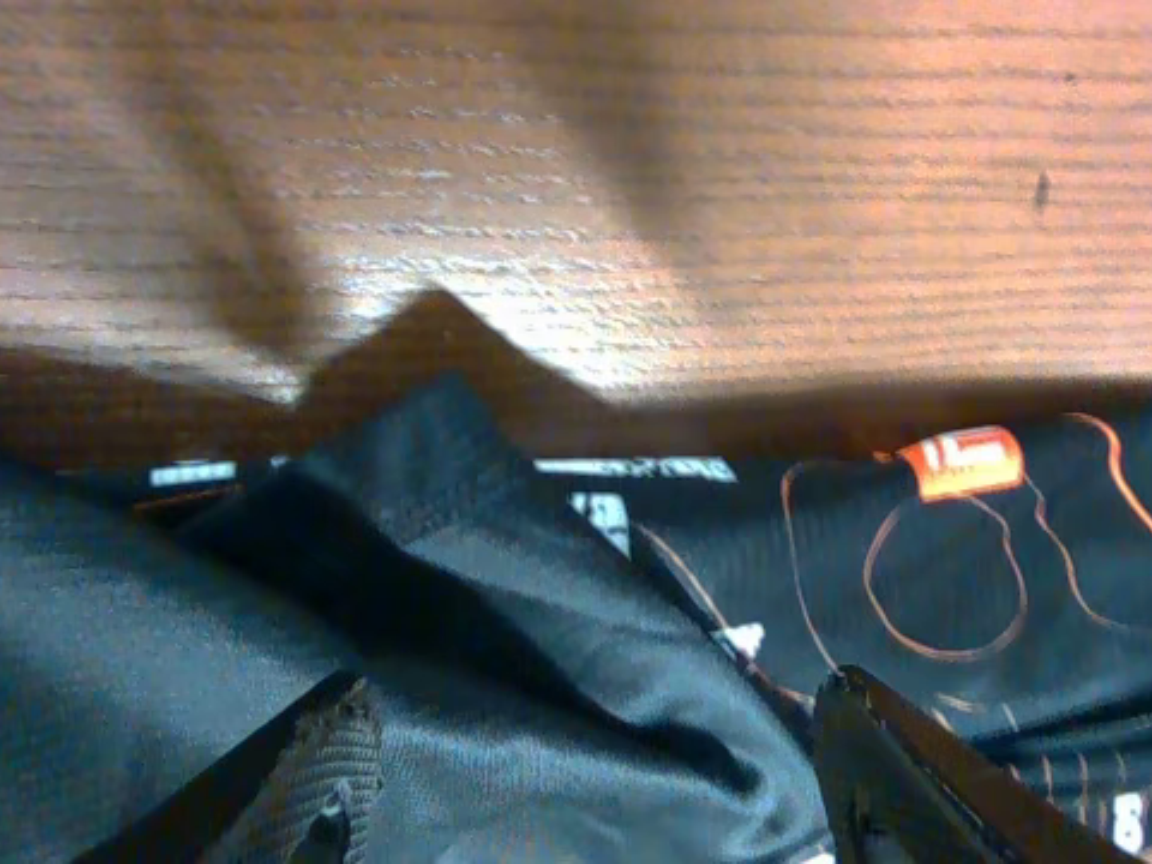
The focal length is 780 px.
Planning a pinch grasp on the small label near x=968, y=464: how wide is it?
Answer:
12 mm
